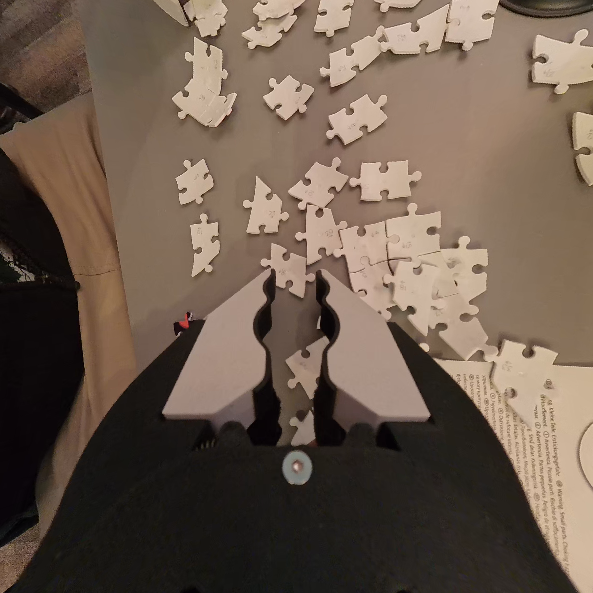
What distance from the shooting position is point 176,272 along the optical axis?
19.4cm

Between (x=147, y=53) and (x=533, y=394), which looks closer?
(x=533, y=394)

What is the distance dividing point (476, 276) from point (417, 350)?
9.0cm

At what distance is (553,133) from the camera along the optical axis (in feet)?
0.45

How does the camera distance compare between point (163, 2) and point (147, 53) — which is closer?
point (163, 2)

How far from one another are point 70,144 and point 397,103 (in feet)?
1.04

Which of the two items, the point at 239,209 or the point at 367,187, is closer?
the point at 367,187

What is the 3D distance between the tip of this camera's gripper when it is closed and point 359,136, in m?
0.10

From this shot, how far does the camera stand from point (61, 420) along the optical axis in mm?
217

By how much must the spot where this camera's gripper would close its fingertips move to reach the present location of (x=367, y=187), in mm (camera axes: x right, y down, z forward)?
(46, -55, 8)

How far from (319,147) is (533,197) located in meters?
0.13

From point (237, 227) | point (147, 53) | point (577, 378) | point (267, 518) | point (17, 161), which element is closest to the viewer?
point (267, 518)

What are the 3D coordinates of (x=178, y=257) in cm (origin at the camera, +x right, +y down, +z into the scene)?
(-9.2, -3.1, 19.5)

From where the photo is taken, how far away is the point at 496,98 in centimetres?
14.7

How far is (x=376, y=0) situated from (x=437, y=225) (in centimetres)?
16.2

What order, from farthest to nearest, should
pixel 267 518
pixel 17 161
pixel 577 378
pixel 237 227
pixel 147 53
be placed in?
1. pixel 17 161
2. pixel 147 53
3. pixel 237 227
4. pixel 577 378
5. pixel 267 518

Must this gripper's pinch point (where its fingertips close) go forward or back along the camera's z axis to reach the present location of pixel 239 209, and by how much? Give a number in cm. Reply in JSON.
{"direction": "forward", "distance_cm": 3.3}

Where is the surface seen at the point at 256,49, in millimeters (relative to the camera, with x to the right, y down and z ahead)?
(-31, -191, 192)

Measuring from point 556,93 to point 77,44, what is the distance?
6.867ft

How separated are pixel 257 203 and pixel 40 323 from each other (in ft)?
0.65

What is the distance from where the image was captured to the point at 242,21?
19.8 centimetres

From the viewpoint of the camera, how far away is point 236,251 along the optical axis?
183 mm

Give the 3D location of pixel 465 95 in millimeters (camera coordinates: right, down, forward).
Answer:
(103, -123, 152)

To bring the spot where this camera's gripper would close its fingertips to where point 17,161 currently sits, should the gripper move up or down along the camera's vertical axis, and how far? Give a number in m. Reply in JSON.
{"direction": "up", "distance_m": 0.125}

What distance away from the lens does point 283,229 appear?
0.573 feet

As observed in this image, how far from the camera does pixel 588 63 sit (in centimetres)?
13.4

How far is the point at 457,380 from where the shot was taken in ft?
0.46
